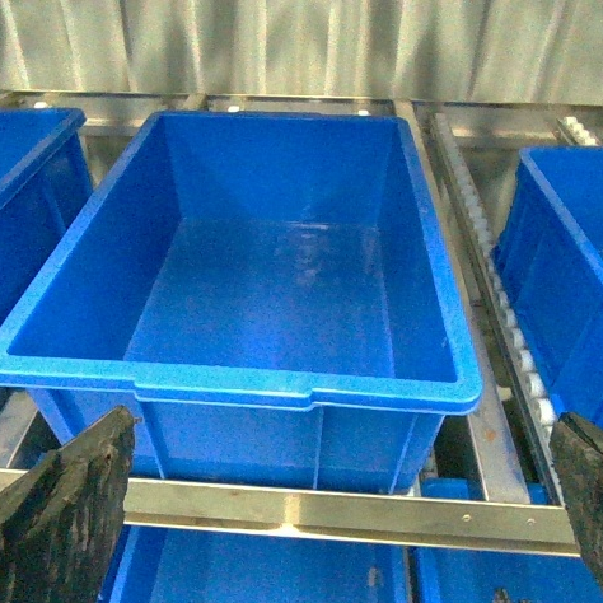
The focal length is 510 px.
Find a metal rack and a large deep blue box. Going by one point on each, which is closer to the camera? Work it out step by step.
Metal rack: at (498, 520), depth ≈ 40.8 cm
Large deep blue box: at (248, 289), depth ≈ 67.7 cm
Compare the depths: 40.8 < 67.7
Closer: metal rack
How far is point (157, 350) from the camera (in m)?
0.588
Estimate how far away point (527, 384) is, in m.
0.534
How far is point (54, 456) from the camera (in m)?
0.082
